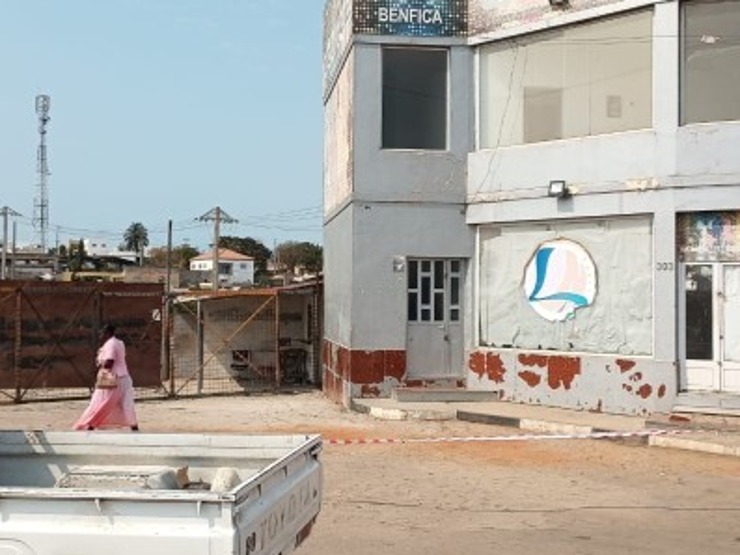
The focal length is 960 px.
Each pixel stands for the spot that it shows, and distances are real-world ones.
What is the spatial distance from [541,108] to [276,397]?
7469 millimetres

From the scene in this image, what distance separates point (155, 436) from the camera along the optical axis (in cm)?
549

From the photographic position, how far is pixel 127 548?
3681 millimetres

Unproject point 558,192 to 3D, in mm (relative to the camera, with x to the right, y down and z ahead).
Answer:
(3048, -1376, 15664)

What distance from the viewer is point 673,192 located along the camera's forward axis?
1454 cm

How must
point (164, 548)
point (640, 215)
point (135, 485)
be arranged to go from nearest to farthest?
point (164, 548)
point (135, 485)
point (640, 215)

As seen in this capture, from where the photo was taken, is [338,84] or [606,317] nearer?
[606,317]

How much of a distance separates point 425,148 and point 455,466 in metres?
7.37

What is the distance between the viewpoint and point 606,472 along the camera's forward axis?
1103 centimetres

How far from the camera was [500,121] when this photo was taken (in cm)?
1680

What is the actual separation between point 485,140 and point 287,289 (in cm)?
591

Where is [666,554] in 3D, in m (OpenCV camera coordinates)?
(2.24, 2.10, 7.37)

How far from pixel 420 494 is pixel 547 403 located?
6664mm

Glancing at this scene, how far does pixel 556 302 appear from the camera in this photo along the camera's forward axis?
15959 millimetres

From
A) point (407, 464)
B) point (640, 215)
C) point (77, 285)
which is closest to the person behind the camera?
point (407, 464)

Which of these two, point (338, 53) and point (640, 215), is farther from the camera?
point (338, 53)

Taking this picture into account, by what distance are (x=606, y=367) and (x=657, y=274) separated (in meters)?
1.66

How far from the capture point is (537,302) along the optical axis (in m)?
16.2

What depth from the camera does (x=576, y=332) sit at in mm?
15752

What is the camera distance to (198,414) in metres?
16.2

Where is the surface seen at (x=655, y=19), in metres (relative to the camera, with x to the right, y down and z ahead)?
(4.36, -3.95, 14.78)

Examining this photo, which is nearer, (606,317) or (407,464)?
(407,464)

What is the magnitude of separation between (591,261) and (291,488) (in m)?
11.8
